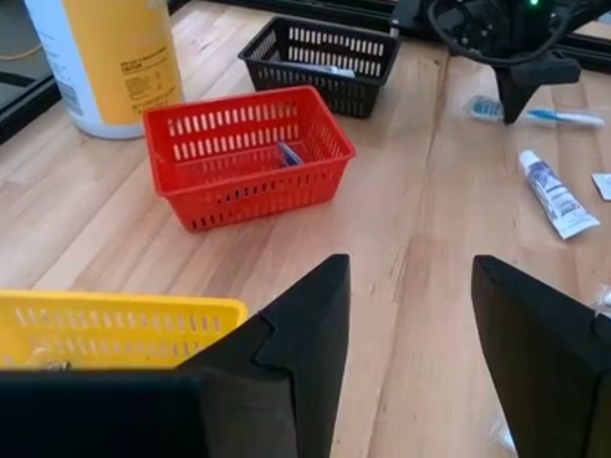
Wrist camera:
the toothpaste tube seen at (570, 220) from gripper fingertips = 349 mm
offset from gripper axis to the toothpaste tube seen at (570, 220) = right: 164 mm; down: 106 mm
